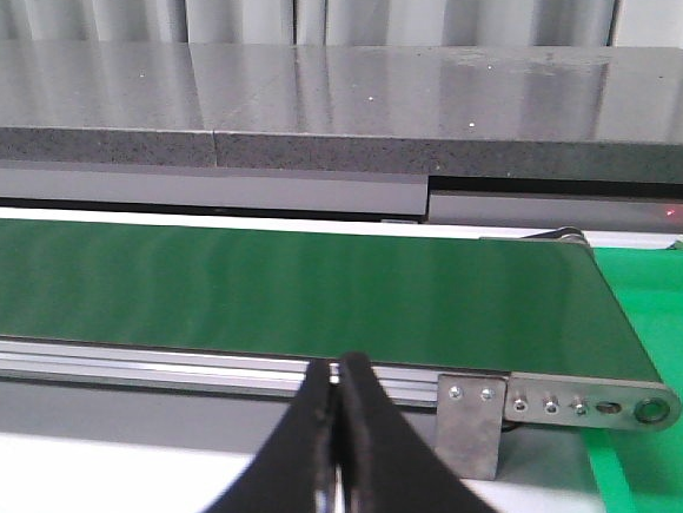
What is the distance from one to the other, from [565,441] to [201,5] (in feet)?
3.56

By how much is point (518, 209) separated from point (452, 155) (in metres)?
0.10

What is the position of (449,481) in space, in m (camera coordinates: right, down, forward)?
(0.013, 0.027, 0.072)

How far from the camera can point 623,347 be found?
1.038ft

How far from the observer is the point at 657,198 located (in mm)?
589

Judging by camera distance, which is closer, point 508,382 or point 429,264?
point 508,382

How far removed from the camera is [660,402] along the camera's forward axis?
28.9 centimetres

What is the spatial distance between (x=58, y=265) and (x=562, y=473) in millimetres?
343

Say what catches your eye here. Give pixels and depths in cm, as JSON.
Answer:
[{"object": "white tabletop", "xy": [101, 481], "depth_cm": 32.6}]

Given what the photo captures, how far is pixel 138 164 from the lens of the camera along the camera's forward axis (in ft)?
2.03

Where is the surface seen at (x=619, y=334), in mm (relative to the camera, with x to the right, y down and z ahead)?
(154, 43, 328)

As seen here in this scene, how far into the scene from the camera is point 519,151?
22.17 inches

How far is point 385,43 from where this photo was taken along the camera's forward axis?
45.72 inches

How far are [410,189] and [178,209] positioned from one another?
261 millimetres

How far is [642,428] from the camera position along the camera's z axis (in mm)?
294

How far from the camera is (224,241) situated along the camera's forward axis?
428 mm

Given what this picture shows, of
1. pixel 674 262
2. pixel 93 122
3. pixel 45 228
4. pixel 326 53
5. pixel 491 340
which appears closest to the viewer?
pixel 491 340

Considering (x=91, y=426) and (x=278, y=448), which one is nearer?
(x=278, y=448)
